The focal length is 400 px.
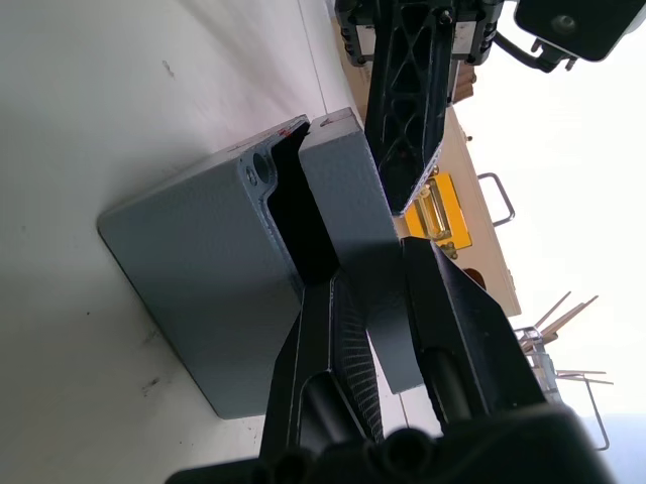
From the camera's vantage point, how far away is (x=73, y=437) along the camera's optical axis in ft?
0.259

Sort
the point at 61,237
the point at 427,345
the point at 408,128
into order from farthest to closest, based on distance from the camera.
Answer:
1. the point at 408,128
2. the point at 61,237
3. the point at 427,345

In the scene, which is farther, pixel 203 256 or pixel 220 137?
pixel 220 137

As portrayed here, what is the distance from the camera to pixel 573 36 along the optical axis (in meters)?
0.141

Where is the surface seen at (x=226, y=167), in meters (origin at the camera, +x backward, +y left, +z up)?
(-0.089, 0.022, 0.016)

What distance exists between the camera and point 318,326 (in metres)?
0.073

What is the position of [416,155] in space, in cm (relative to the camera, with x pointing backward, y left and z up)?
(-13.4, -3.2, 2.8)

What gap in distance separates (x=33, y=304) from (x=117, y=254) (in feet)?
0.076

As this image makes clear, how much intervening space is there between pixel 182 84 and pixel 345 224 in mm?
99

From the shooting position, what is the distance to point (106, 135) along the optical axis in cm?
10.3

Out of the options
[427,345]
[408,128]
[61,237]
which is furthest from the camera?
[408,128]

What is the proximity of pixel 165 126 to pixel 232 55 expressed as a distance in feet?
0.296

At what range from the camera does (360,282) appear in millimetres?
94

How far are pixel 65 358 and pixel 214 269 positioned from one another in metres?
0.036

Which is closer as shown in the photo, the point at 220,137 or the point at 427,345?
the point at 427,345

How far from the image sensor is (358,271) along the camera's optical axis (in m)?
0.093

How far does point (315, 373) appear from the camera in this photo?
0.064 meters

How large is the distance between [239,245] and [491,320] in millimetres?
58

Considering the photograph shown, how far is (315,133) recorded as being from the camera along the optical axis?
0.099 m

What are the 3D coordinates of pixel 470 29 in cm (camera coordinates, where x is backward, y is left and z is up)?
(-14.1, -5.4, 7.6)

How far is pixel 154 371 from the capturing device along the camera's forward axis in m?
0.101

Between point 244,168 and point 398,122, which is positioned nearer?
point 244,168

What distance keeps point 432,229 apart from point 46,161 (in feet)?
1.714
